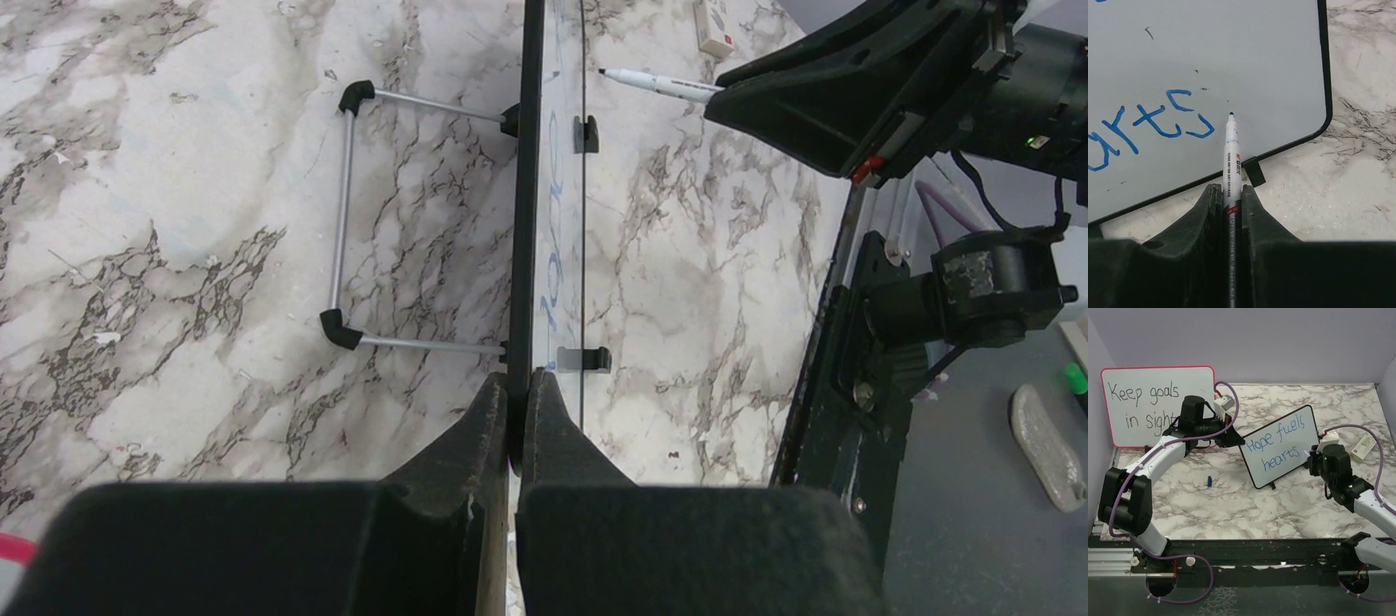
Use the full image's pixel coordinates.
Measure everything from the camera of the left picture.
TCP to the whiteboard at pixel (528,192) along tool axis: 32 mm
